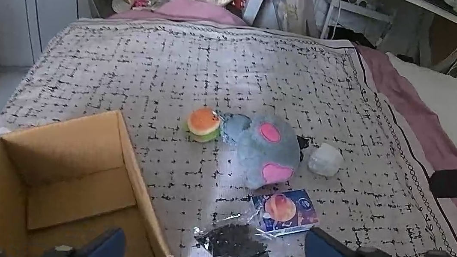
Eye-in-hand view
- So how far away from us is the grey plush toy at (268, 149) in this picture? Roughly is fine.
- 37 cm
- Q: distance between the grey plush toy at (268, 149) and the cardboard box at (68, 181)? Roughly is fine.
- 26 cm
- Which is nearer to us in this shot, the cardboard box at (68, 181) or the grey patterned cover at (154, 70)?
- the cardboard box
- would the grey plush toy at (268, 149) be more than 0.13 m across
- no
